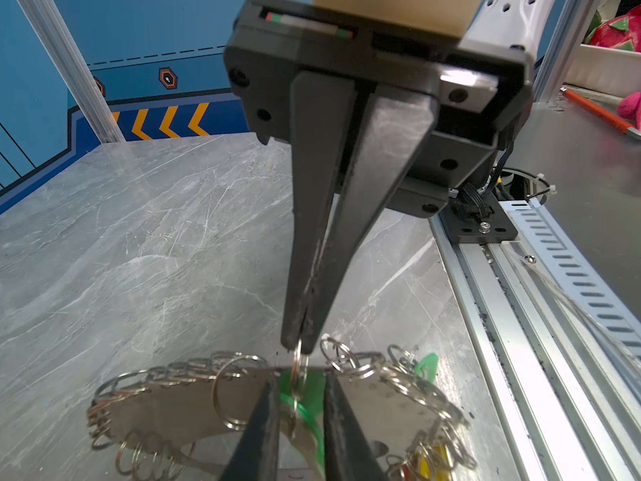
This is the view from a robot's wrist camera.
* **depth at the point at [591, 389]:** 21 centimetres
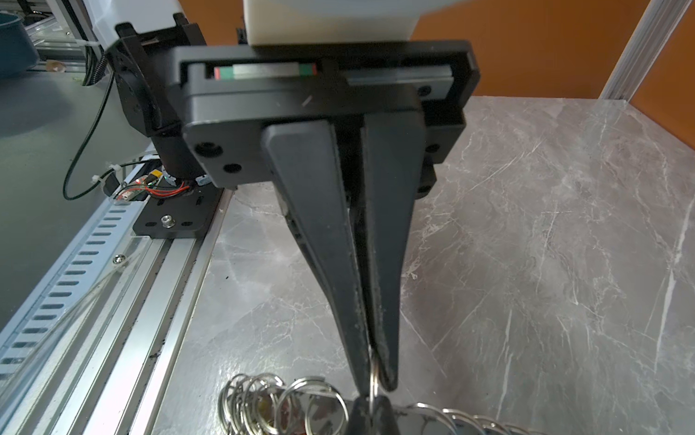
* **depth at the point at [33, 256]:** 32 centimetres
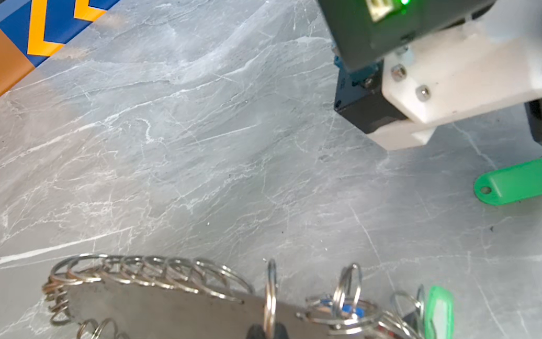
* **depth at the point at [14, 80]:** 48 centimetres
